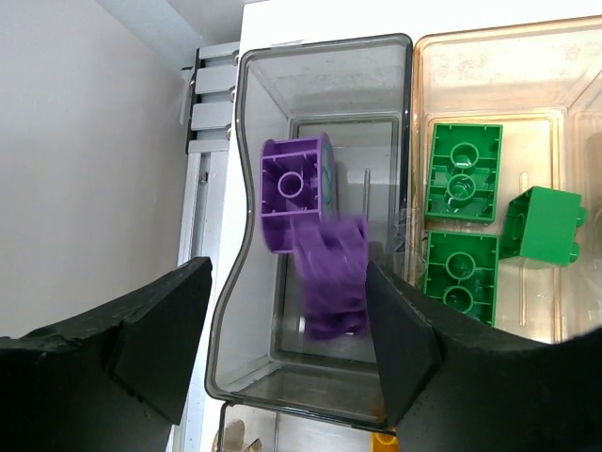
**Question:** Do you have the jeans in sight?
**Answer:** No

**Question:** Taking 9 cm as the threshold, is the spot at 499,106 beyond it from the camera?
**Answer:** Yes

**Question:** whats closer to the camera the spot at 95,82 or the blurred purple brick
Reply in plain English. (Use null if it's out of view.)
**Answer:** It's the blurred purple brick.

